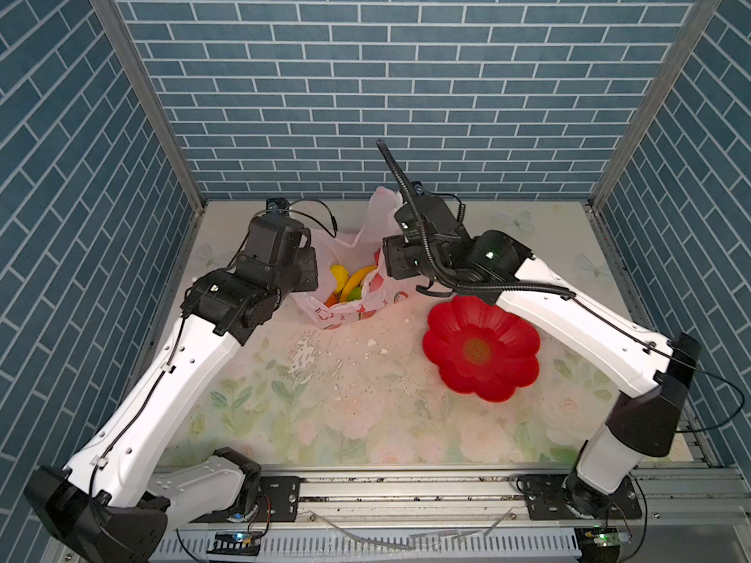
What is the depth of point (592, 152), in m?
1.14
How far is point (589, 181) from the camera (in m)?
1.23
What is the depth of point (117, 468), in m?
0.38
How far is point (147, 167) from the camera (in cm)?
102.0
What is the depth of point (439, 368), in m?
0.87
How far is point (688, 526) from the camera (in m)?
0.76
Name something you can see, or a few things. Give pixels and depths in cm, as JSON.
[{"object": "aluminium base rail", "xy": [489, 519], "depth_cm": 74.2}]
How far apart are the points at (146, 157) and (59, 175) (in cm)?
30.0
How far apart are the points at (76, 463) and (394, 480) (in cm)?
56.0
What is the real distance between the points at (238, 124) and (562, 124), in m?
0.83
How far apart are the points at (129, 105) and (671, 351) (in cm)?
109.5
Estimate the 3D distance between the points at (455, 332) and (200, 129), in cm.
82.1
